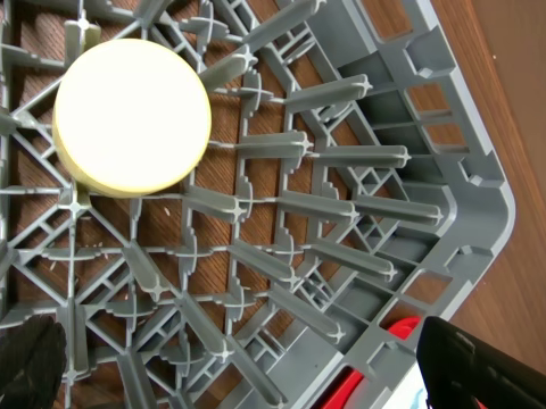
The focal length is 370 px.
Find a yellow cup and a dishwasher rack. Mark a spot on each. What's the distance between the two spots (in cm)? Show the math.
Yellow cup: pixel (133, 117), depth ≈ 13.5 cm
Dishwasher rack: pixel (332, 205), depth ≈ 22.5 cm
Difference across the image ≈ 10.0 cm
Depth difference = 22.5 - 13.5 = 9.0 cm
Distance = √(difference across the image² + depth difference²) = √(10.0² + 9.0²) = 13.5 cm
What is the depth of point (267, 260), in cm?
22.6
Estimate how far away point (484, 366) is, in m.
0.069
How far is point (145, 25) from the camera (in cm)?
22.2
